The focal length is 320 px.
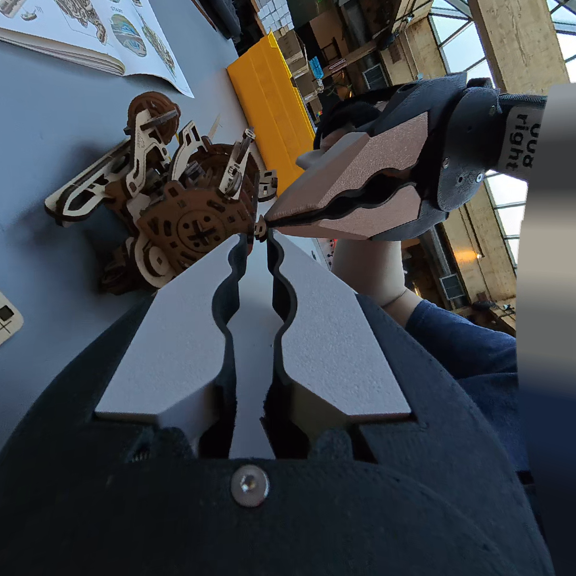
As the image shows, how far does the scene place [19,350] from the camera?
0.108 m

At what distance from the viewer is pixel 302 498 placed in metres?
0.052

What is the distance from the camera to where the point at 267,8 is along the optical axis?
2.656m

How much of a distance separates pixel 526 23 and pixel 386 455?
16.888 feet

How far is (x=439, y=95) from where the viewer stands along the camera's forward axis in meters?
0.169

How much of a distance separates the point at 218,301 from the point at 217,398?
0.100 feet

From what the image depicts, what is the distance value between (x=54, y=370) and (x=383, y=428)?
0.121 m

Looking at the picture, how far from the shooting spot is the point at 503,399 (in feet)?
1.133

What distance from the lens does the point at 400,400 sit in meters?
0.071

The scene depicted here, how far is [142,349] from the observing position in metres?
0.077

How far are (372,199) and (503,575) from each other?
0.543ft

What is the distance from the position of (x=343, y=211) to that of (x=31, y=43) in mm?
186

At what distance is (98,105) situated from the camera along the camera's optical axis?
0.188 metres

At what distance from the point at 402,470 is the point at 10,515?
0.212ft

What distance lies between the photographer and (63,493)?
0.172 ft

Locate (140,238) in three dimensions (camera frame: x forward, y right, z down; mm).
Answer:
(143, -70, -23)

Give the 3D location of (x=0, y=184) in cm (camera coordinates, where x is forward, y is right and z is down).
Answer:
(11.6, -11.7, -4.2)

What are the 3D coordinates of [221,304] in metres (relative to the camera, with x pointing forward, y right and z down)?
(0.098, -0.021, 0.005)
